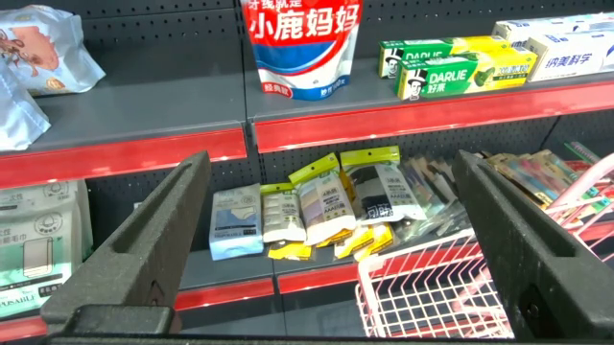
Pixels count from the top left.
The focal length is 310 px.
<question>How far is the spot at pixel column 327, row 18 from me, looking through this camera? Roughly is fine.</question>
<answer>Maybe 15 in.</answer>
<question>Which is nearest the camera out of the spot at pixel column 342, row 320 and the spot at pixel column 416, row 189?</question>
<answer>The spot at pixel column 416, row 189 is in front.</answer>
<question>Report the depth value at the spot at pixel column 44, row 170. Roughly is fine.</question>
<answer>Roughly 15 in.</answer>
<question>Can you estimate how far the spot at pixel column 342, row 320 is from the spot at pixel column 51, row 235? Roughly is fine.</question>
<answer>About 32 in.</answer>
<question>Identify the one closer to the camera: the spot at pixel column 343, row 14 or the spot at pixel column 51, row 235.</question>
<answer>The spot at pixel column 343, row 14 is closer to the camera.</answer>
